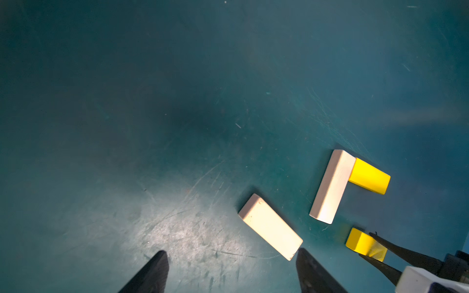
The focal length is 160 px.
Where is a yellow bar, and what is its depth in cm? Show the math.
Pixel: (370, 178)
Edges: (365, 188), (374, 167)
Span in the image = sqrt((374 - 365)**2 + (188 - 167)**2) = 23 px
Real span ~ 3.0 cm
Distance from the camera = focal length * real span / span in the image = 160 * 3.0 / 23 = 20.9 cm
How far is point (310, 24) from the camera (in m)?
0.177
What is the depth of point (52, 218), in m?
0.120
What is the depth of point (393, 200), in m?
0.284
